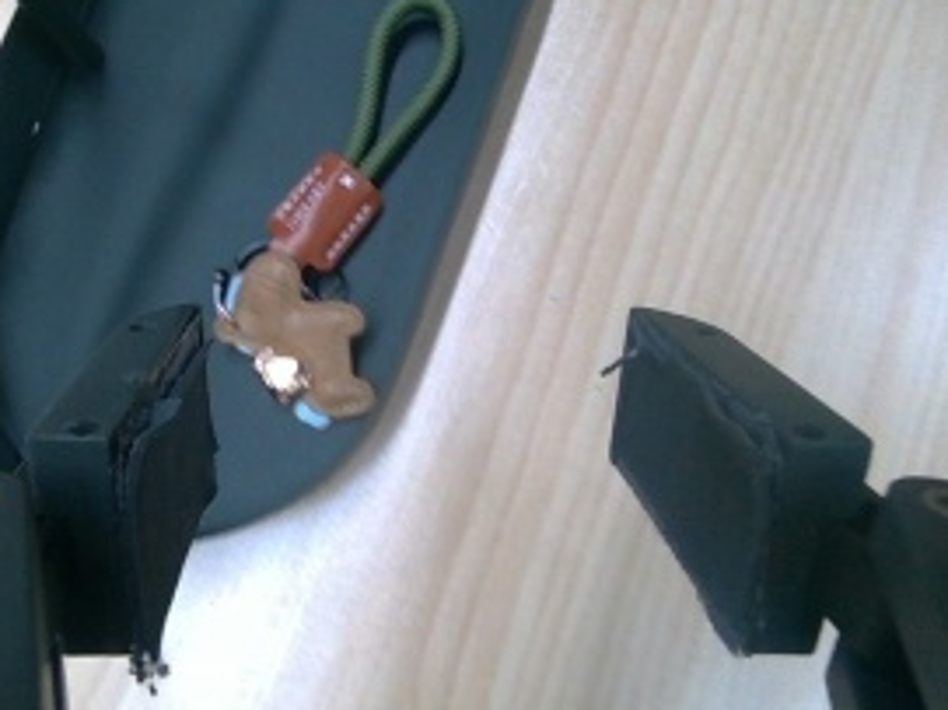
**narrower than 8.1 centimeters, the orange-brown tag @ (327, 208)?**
Yes

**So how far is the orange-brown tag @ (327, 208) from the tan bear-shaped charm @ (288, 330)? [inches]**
1.6 inches

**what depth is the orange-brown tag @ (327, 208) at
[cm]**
24.2 centimeters

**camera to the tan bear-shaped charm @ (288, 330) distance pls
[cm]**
23.7 centimeters

